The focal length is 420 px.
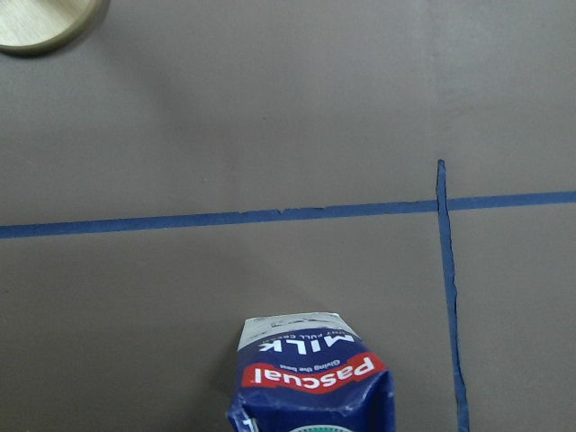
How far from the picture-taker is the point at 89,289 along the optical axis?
33.6cm

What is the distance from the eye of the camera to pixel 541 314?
13.46 inches

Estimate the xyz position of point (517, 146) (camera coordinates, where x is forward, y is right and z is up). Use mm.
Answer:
(352, 192, 61)

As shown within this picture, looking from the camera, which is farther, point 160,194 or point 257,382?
point 160,194

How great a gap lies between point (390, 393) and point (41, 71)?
0.361m

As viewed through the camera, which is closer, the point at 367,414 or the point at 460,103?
the point at 367,414

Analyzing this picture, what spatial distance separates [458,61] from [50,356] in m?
0.413

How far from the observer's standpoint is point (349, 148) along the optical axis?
1.141 ft

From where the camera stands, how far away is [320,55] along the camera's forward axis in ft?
1.159

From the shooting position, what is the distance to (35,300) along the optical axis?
334mm

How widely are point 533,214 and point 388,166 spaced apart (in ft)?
0.418

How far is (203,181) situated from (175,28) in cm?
13.2

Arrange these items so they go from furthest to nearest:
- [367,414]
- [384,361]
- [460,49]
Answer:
[460,49], [384,361], [367,414]

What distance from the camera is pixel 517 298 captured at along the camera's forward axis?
1.123 feet

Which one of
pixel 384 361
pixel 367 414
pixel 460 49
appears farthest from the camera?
pixel 460 49

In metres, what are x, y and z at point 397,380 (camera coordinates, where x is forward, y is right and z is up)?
(0.335, 0.087, -0.129)

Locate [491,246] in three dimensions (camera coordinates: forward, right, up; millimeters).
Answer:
(345, 168, -23)

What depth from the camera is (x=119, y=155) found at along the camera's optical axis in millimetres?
343

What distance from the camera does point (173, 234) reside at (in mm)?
340

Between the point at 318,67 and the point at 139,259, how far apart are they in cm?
21.6

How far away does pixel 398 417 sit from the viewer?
33.2cm

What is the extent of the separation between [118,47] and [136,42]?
15 mm
